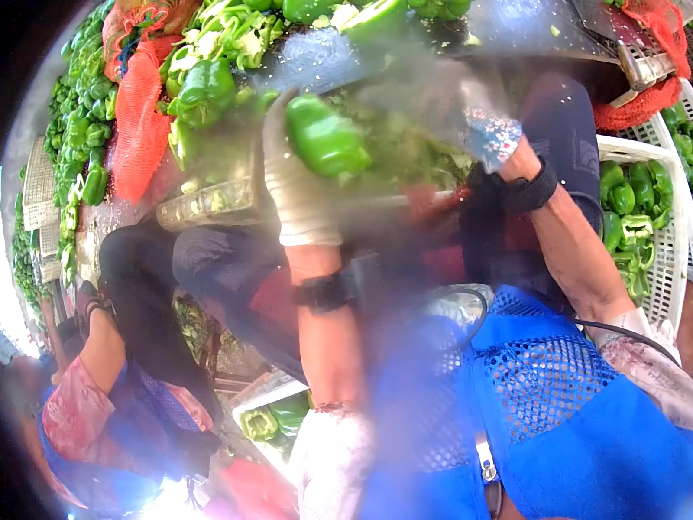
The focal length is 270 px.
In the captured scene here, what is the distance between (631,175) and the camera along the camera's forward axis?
0.289m

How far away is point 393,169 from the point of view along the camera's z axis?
40.4 centimetres

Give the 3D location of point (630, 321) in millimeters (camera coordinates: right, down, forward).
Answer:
(242, 53, 124)

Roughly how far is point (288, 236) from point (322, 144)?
0.088 meters

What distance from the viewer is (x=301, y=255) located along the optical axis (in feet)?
0.828

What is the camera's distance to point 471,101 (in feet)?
0.536

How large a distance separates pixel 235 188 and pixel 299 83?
18.0 cm

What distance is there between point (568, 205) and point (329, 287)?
0.244 m

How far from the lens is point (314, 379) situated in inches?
10.87

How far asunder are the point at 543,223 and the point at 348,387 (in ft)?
0.877

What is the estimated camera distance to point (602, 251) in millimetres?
165

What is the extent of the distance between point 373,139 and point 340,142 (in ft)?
0.752

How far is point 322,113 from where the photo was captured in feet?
0.709

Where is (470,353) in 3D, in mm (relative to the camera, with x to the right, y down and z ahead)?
(119, 93, 230)

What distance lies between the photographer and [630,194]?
0.916ft

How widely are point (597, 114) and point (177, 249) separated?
30.87 inches

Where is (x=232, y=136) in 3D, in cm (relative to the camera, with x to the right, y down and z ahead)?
(-18.1, -18.5, 35.0)

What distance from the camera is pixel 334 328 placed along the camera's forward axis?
10.74 inches
